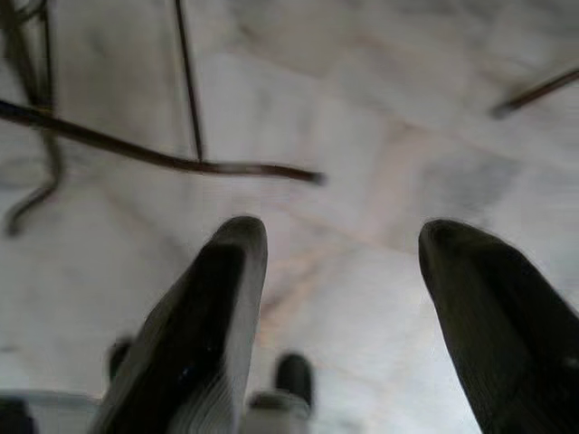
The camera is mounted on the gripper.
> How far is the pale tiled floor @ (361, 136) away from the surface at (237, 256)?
around 0.760 metres
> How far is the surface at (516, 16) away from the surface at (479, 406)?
around 1.014 metres
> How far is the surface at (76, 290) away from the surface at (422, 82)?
around 0.882 metres
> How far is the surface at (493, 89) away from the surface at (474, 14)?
around 0.186 metres
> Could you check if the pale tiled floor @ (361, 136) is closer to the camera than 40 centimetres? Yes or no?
no
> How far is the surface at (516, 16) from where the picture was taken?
around 0.824 metres
